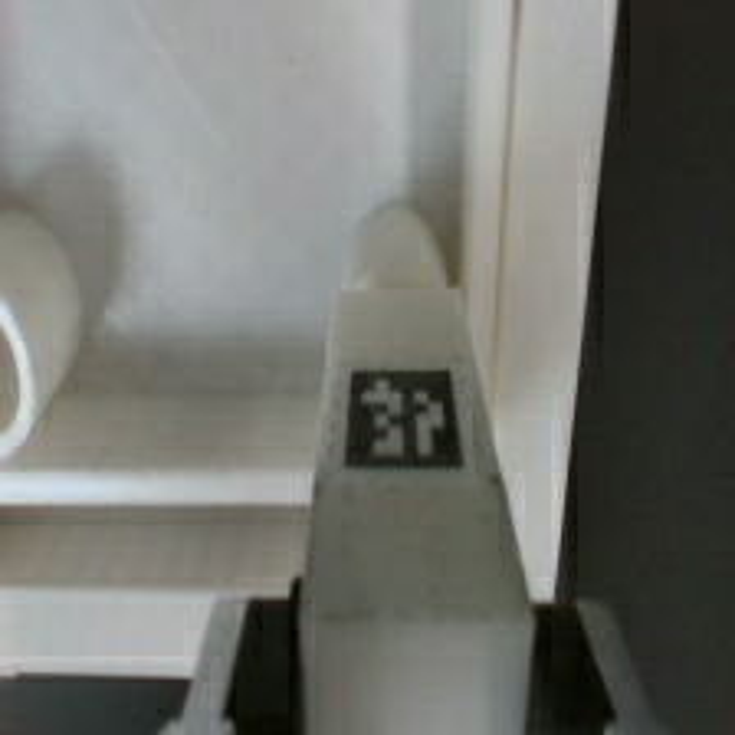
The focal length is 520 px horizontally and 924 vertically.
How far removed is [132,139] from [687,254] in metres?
0.17

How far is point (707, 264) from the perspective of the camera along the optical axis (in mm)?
157

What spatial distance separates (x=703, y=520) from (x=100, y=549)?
206mm

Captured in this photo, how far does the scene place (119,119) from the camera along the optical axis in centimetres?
15.0

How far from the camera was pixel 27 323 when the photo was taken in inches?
5.62

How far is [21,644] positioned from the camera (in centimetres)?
16.6

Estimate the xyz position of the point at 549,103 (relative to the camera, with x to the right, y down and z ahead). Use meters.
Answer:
(0.041, -0.034, 0.120)

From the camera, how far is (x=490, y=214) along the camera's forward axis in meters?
0.13

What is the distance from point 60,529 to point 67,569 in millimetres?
13

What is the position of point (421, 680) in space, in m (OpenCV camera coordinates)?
(0.007, 0.024, 0.069)

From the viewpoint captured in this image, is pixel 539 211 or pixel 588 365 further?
pixel 588 365

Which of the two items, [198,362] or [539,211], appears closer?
[539,211]

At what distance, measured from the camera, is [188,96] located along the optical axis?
0.486 feet

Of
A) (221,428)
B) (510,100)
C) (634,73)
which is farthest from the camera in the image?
(221,428)

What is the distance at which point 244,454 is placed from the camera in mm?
160

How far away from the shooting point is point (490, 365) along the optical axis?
5.43 inches

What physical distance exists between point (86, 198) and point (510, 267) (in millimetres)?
124

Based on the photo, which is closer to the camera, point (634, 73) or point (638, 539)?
point (634, 73)

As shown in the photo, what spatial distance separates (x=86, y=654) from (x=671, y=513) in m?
0.20

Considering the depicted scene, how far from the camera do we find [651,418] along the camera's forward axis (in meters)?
0.17

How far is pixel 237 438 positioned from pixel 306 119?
0.06 meters

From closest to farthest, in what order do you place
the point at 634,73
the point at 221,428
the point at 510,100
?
1. the point at 510,100
2. the point at 634,73
3. the point at 221,428

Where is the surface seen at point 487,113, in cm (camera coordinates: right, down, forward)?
(2.7, -3.3, 12.2)
